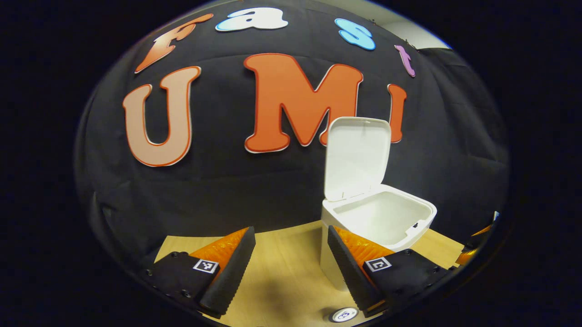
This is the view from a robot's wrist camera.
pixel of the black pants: Not in frame.
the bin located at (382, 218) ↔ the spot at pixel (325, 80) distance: 18.6 in.
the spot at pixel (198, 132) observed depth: 12.4 in.
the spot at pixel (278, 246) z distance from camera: 19.2 in.
